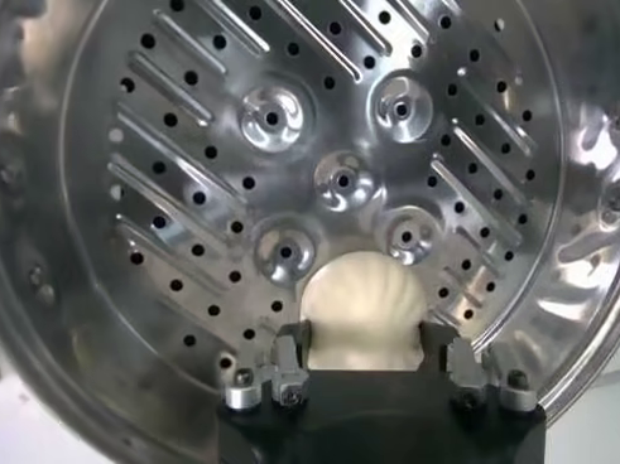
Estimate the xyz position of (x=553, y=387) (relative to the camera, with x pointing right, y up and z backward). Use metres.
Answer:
(0.118, -0.076, -0.189)

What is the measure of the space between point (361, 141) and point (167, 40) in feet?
0.353

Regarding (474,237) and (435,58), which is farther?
(474,237)

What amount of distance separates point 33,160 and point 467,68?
0.218 meters

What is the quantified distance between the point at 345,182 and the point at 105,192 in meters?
0.122

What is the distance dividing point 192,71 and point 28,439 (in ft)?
1.212

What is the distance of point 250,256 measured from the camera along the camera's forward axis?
23.5 centimetres

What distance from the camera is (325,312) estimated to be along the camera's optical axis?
0.747ft

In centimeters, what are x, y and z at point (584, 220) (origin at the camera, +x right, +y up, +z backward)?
(15.7, 0.7, -22.3)

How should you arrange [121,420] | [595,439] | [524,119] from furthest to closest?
[595,439] > [524,119] > [121,420]

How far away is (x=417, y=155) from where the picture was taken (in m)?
0.231

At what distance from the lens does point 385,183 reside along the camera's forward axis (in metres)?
0.232

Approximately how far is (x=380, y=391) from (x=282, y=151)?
13.2 cm

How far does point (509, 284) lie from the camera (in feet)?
0.823

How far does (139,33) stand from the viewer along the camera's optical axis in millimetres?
201

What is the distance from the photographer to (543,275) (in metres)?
0.238

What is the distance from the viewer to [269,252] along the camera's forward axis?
0.774 feet

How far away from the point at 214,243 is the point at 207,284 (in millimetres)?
23

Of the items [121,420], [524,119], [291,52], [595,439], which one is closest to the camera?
[121,420]

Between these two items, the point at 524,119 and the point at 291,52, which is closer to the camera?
the point at 291,52

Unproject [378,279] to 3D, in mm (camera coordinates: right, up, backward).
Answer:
(38, -26, -227)

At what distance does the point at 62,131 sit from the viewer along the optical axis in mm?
196
